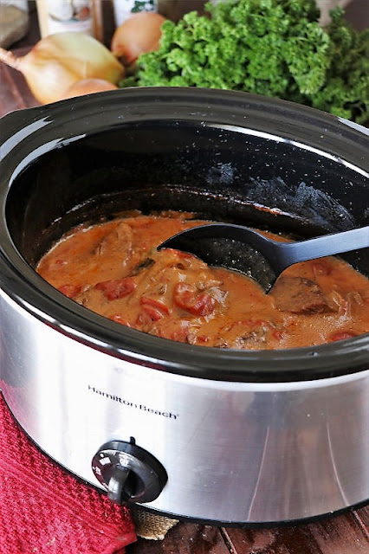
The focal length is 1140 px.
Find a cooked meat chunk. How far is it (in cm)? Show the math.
Pixel: (300, 296)
Edge pixels: (273, 287), (333, 309)
Span in pixels = √((333 - 273)² + (309 - 287)²) = 64 px
Actual span ≈ 5.2 cm
Depth = focal length · actual span / span in pixels = 1140 · 5.2 / 64 = 92.6 cm
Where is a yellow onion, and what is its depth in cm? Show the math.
Pixel: (87, 87)
Edge pixels: (62, 93), (115, 85)
Span in pixels = √((115 - 62)² + (93 - 85)²) = 54 px
Actual span ≈ 5.8 cm
Depth = focal length · actual span / span in pixels = 1140 · 5.8 / 54 = 122.4 cm
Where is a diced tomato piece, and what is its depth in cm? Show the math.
Pixel: (193, 299)
Edge pixels: (174, 290), (214, 309)
Span in pixels = √((214 - 174)² + (309 - 290)²) = 44 px
Actual span ≈ 3.4 cm
Depth = focal length · actual span / span in pixels = 1140 · 3.4 / 44 = 88.1 cm
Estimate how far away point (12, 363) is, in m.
0.82
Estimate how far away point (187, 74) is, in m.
1.24
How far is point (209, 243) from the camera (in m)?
0.94
